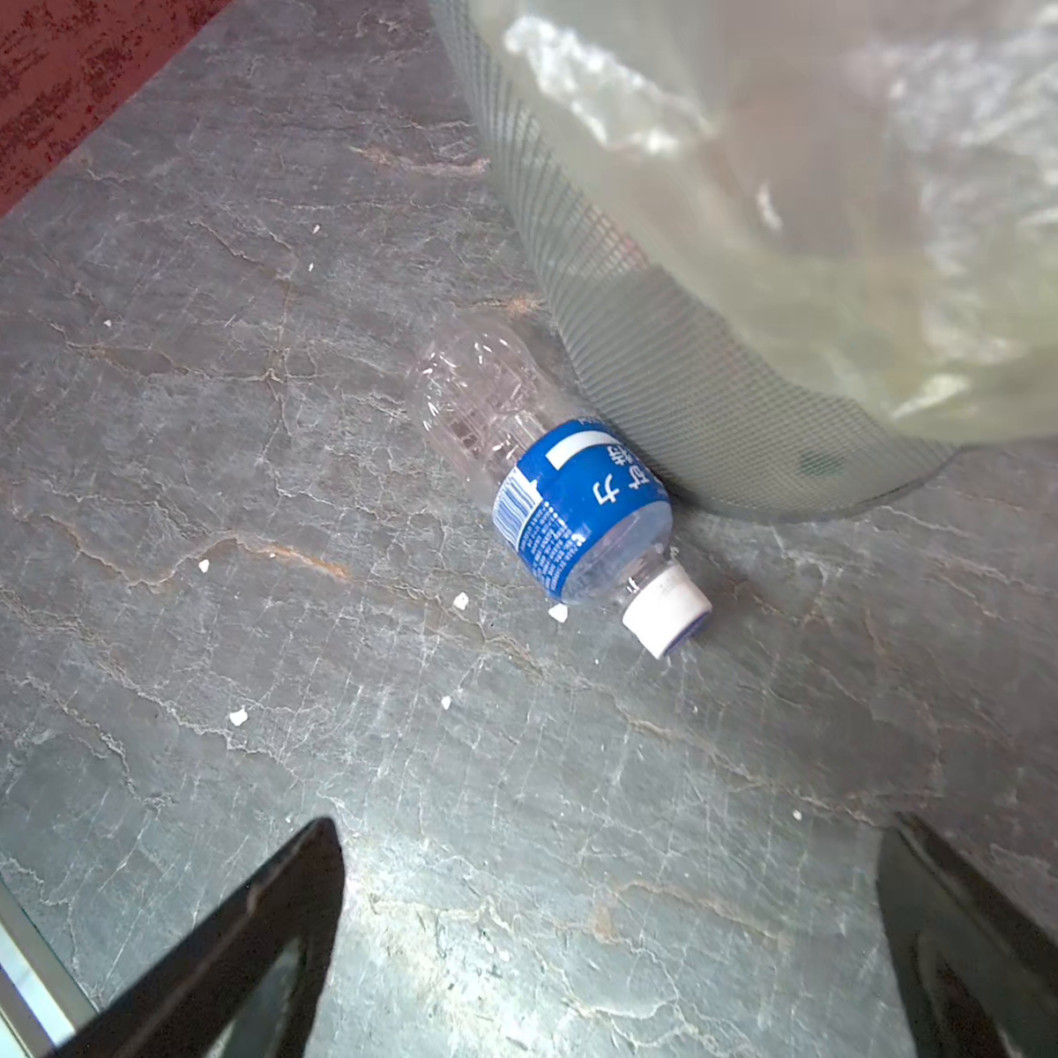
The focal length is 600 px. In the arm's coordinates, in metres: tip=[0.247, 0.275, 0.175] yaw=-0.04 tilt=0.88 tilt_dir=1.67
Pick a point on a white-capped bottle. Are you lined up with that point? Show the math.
White-capped bottle: pixel (573, 501)
Where the gripper would land if lowered straight down: (662, 811)
Offset right in the picture ≈ -0.025 m
Offset up in the picture ≈ 0.102 m
Picture right, in the arm's axes = (cos(yaw), sin(yaw)) = (cos(-0.04), sin(-0.04)) = (0.999, -0.040)
Picture up, in the arm's axes = (-sin(yaw), cos(yaw)) = (0.040, 0.999)
Move = offset right × picture right + offset up × picture up = -0.025 × (0.999, -0.040) + 0.102 × (0.040, 0.999) = (-0.021, 0.103) m
Target = tip + move = (0.247, 0.275) + (-0.021, 0.103) = (0.226, 0.378) m
Length of the move = √((-0.021)² + 0.103²) = 0.105 m
Lined up (within 0.02 m)? 0.105 ≥ 0.02, so no
